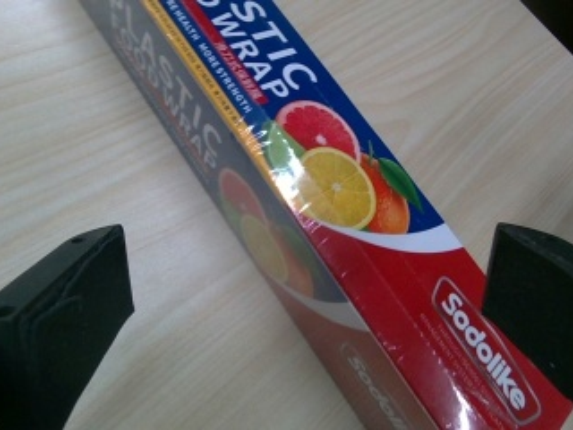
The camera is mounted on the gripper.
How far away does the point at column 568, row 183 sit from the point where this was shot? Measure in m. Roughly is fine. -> Around 0.26 m.
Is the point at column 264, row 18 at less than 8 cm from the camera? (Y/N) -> N.
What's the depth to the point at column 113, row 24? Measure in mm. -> Around 168 mm.
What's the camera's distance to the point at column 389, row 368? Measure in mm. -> Around 122 mm.
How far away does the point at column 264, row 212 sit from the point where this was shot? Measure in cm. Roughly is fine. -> Around 14 cm.
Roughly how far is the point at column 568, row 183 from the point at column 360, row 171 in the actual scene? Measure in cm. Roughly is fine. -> Around 19 cm.
